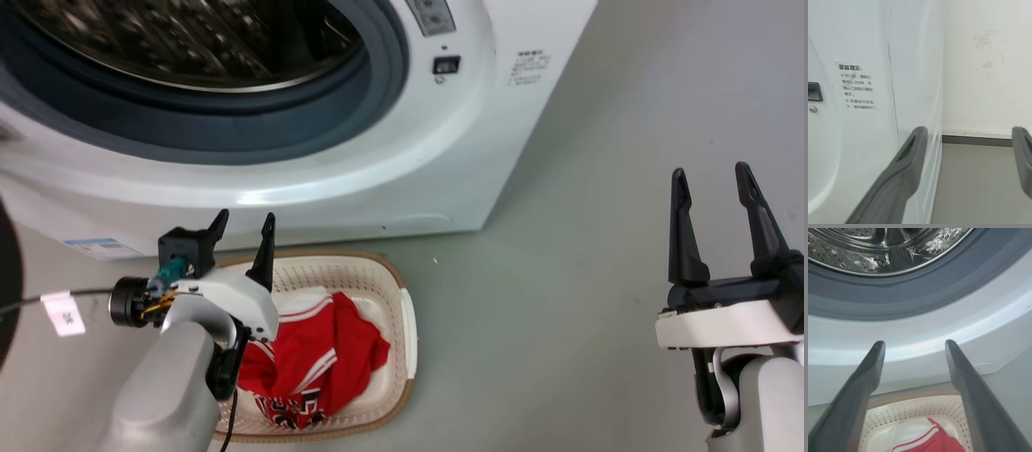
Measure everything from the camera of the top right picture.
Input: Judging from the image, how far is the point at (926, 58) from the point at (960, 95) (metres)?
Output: 0.506
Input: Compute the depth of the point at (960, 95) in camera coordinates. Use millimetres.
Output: 885
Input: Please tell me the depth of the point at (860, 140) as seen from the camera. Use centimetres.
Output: 26.8
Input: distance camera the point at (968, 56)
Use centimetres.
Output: 80.8
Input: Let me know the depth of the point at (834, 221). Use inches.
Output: 14.1
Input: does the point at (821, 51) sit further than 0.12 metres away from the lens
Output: Yes
